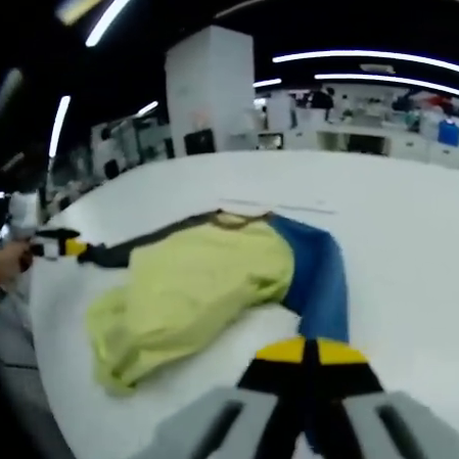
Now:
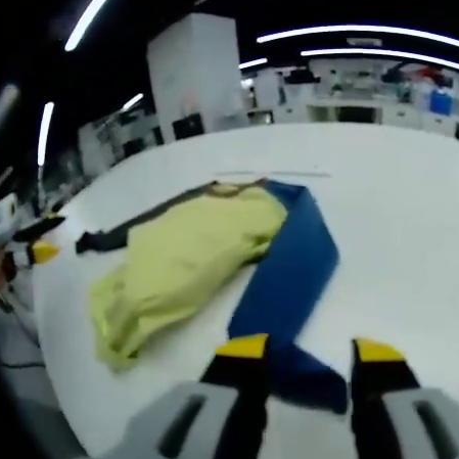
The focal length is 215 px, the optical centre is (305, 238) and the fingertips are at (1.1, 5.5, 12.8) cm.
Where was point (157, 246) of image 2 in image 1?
[159, 275]
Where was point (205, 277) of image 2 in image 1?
[208, 317]
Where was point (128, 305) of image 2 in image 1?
[129, 335]
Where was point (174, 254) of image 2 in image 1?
[176, 286]
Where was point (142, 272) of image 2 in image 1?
[143, 301]
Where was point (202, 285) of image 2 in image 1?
[204, 325]
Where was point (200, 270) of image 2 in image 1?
[203, 309]
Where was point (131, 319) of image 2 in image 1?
[131, 350]
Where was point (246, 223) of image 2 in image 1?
[251, 262]
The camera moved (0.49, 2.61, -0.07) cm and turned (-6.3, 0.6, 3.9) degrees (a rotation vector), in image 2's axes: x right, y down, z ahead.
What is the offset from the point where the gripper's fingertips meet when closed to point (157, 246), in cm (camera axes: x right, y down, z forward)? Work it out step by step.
In image 1: (159, 275)
Lens distortion: too large to triangulate
Depth ≈ 24.8 cm
Right of the camera ≈ -20.6 cm
Down from the camera ≈ 1.2 cm
Offset = (right, down, depth) - fingertips = (-20.6, 1.2, 24.8) - (1.1, 5.5, 12.8) = (-21.7, -4.3, 12.0) cm
Between the fingers? no
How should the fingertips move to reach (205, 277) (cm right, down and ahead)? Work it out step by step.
In image 1: (208, 317)
Lens distortion: too large to triangulate
Depth ≈ 18.4 cm
Right of the camera ≈ -9.4 cm
Down from the camera ≈ 3.7 cm
Offset = (right, down, depth) - fingertips = (-9.4, 3.7, 18.4) - (1.1, 5.5, 12.8) = (-10.5, -1.8, 5.6) cm
Between the fingers? no
